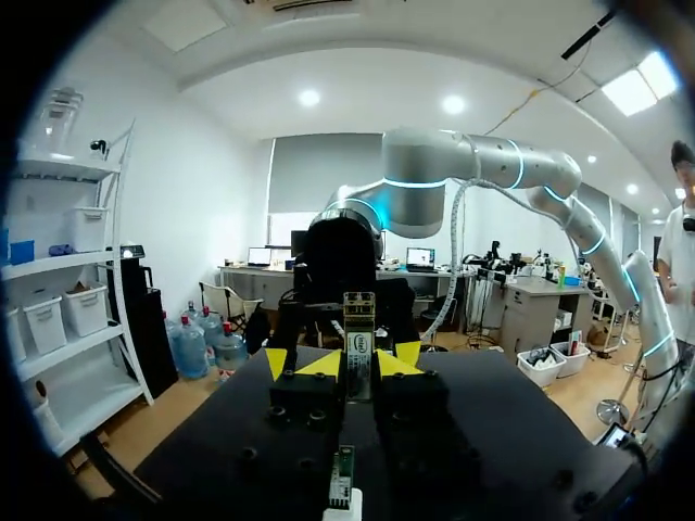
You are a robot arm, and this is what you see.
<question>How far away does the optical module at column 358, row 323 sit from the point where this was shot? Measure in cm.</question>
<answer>11</answer>
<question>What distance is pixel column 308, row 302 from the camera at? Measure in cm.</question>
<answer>23</answer>
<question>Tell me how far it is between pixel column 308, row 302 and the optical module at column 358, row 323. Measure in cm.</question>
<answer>13</answer>
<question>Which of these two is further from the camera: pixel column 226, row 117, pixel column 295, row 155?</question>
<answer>pixel column 295, row 155</answer>
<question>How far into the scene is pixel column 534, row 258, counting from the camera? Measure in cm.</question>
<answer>223</answer>
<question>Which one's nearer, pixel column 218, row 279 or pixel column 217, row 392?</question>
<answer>pixel column 217, row 392</answer>
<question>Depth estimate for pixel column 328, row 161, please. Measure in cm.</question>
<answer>283</answer>
